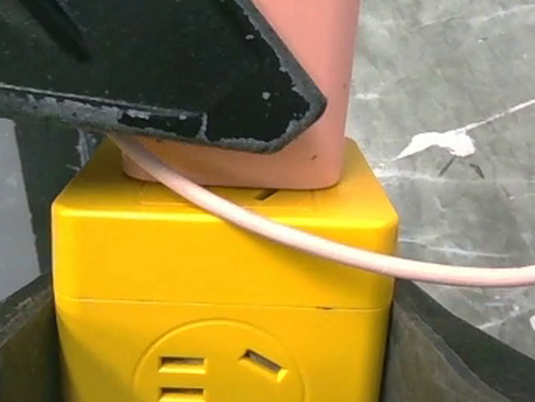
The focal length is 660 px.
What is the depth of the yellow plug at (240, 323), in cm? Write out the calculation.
True size ≈ 5.5 cm
Endpoints: (58, 317), (385, 329)
Apparent size = sqrt((385 - 58)^2 + (329 - 317)^2) = 327 px
Depth = focal length * true size / apparent size = 660 * 5.5 / 327 = 11.1 cm
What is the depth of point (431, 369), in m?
0.090
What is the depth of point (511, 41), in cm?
27.1
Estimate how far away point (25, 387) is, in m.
0.101
